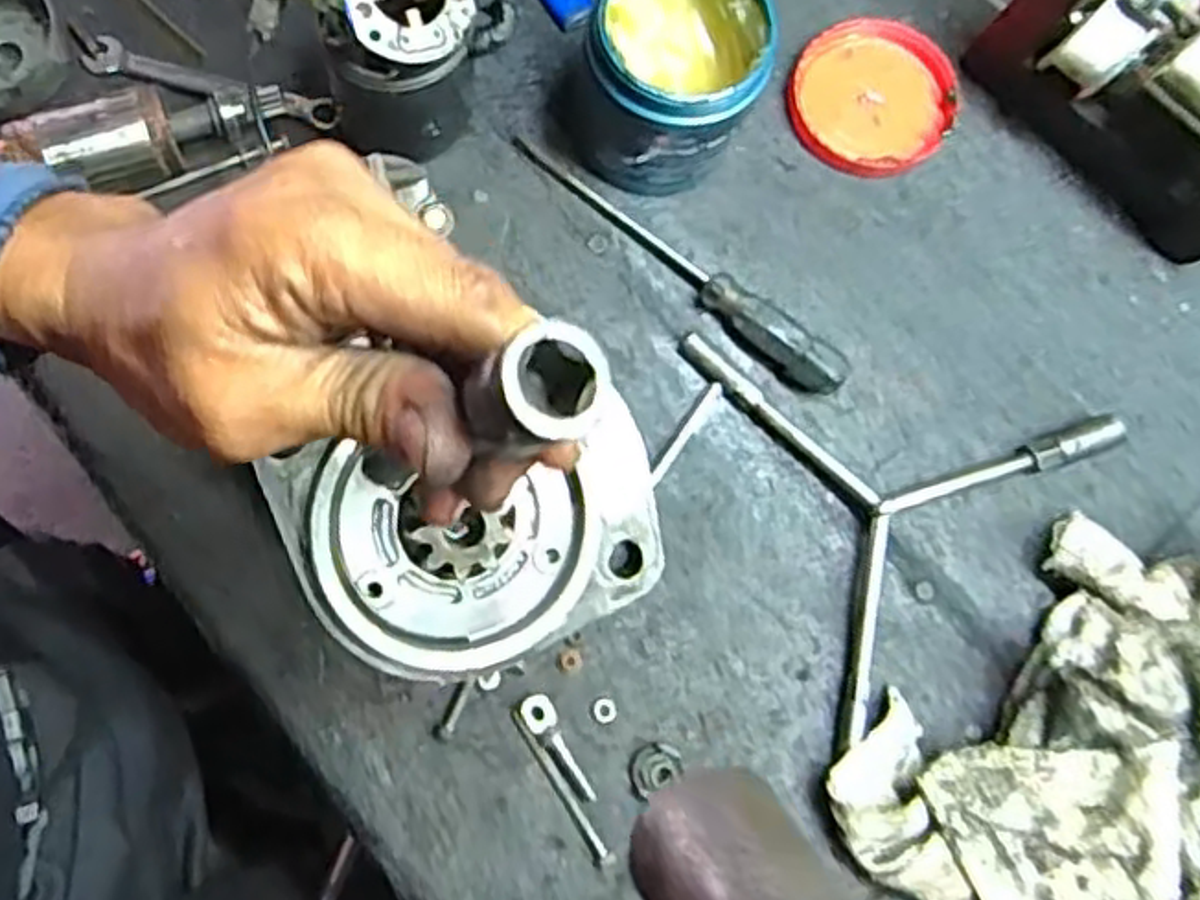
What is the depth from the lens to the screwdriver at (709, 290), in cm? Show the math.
Edges: (511, 136), (837, 392)
Real span across the view ≈ 22.1 cm
Apparent span = √((837 - 511)² + (392 - 136)²) = 415 px
Focal length ≈ 1030 px
Distance = focal length · real span / apparent span = 1030 · 22.1 / 415 = 54.9 cm
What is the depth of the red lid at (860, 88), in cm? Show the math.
Edges: (784, 97), (959, 97)
Real span across the view ≈ 9.9 cm
Apparent span = 959 - 784 = 175 px
Distance = focal length · real span / apparent span = 1030 · 9.9 / 175 = 58.3 cm
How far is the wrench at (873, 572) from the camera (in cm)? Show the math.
Edges: (678, 341), (1123, 438)
Real span across the view ≈ 23.1 cm
Apparent span = √((1123 - 678)² + (438 - 341)²) = 455 px
Distance = focal length · real span / apparent span = 1030 · 23.1 / 455 = 52.3 cm
